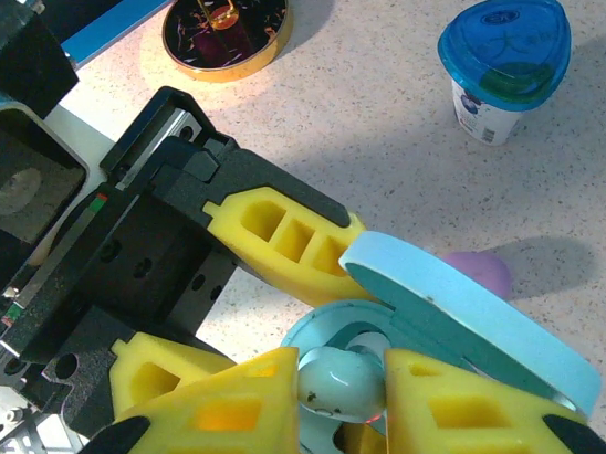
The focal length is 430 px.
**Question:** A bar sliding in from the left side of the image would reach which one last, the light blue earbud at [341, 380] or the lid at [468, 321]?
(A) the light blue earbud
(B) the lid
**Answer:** B

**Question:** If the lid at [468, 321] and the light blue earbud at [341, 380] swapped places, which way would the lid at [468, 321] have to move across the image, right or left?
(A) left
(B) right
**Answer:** A

